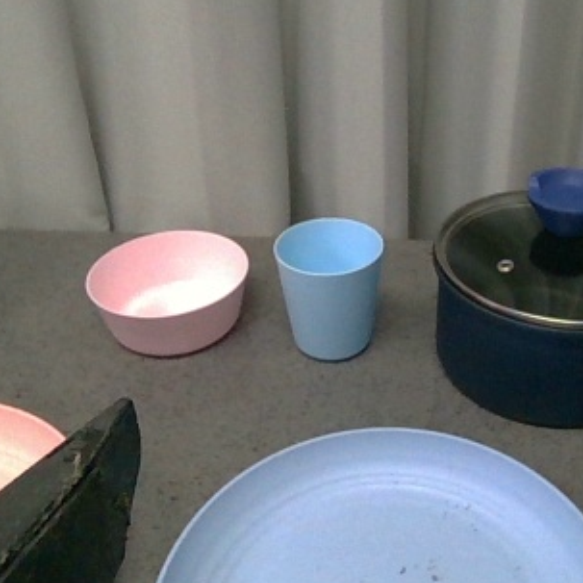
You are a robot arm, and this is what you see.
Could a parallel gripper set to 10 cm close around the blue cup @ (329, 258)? yes
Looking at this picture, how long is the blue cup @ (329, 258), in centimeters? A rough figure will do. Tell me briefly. About 11 cm, I think.
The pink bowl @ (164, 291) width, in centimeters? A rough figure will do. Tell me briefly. It's about 11 cm across.
